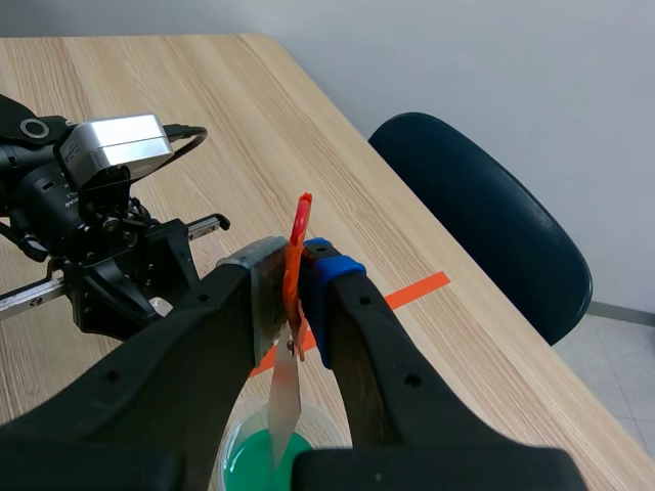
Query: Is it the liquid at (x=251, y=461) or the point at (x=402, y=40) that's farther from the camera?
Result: point at (x=402, y=40)
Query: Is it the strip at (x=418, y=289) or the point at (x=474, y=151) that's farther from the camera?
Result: point at (x=474, y=151)
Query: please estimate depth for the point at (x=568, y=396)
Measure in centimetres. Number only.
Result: 48.5
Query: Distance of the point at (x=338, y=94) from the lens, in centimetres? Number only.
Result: 93.8
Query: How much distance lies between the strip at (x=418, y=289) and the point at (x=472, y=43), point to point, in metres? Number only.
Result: 0.604
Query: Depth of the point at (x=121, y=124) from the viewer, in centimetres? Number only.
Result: 21.3
